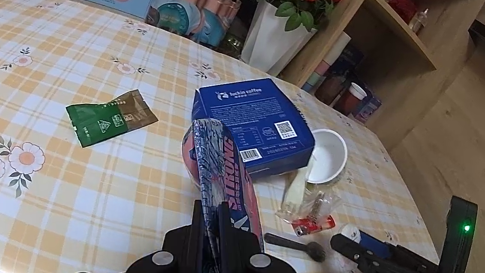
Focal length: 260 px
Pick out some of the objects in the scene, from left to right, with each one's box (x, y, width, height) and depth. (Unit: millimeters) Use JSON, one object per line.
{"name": "green and brown packet", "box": [66, 90, 92, 57], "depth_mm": 279}
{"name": "blue coffee box", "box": [192, 78, 122, 101], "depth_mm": 322}
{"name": "white flower vase", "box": [241, 0, 75, 76], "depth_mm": 655}
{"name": "black spoon", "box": [264, 233, 62, 29], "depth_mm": 308}
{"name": "white bowl", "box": [306, 129, 42, 55], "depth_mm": 373}

